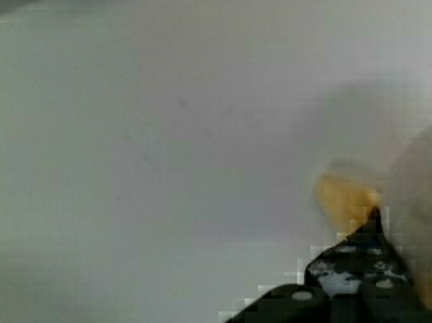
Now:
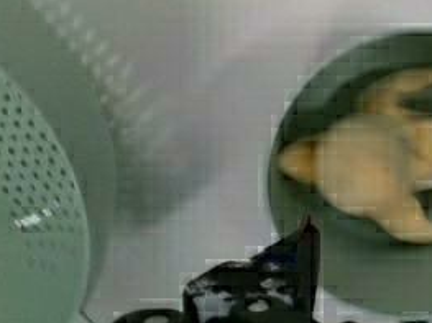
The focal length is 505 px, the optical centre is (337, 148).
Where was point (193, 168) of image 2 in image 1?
out of view
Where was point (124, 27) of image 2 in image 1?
out of view
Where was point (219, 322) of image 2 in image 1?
on the gripper
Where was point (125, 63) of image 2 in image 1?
out of view
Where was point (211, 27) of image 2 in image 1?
out of view
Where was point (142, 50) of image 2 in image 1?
out of view
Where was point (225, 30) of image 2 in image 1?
out of view
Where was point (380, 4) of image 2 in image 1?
out of view
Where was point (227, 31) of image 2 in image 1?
out of view
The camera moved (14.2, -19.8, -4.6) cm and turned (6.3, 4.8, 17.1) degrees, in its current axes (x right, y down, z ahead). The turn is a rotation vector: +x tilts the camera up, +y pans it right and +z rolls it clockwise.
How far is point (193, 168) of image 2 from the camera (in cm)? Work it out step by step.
Match in image 1: out of view, so can't triangulate
Estimated depth ≈ 30.4 cm
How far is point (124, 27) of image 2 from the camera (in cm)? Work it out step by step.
Match in image 1: out of view, so can't triangulate
Estimated depth ≈ 29.8 cm
